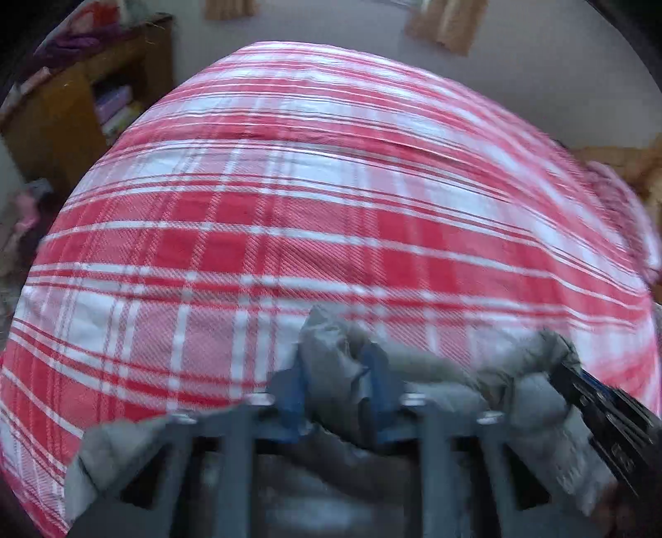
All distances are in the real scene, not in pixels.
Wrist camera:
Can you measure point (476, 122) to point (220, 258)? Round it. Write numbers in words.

fifty-two centimetres

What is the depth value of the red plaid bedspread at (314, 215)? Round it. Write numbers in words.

eighteen centimetres

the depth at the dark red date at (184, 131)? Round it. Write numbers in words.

not in frame

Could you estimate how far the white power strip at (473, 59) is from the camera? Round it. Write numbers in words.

not found

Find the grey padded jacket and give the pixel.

(435, 368)

